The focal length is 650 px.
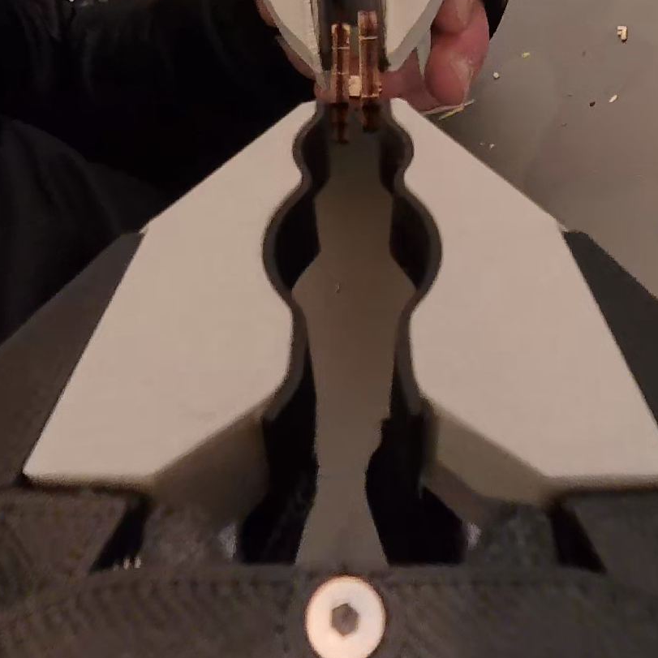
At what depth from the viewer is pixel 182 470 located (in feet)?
0.229

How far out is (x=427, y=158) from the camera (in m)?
0.106

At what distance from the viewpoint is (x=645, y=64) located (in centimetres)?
23.0

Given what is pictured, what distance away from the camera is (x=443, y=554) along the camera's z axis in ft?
0.685

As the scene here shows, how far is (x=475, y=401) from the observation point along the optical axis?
74 mm

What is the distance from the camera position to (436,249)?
0.092 meters

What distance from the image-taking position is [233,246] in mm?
92
